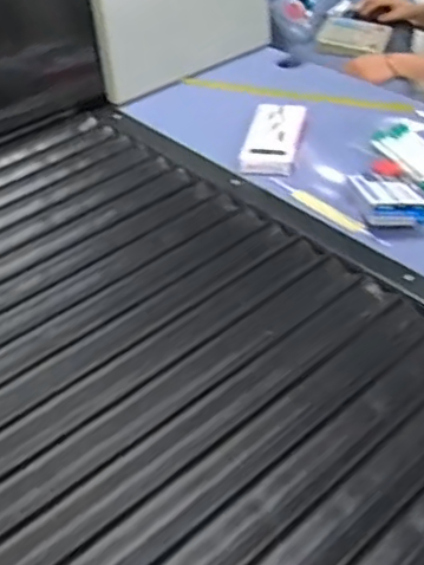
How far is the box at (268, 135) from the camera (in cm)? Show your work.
Edges: (282, 104), (262, 176)
Actual size ≈ 10.7 cm
Size in the image = √((282 − 262)² + (176 − 104)²) = 75 px
Focal length ≈ 720 px
Depth = focal length × actual size / size in the image = 720 × 10.7 / 75 = 102.7 cm
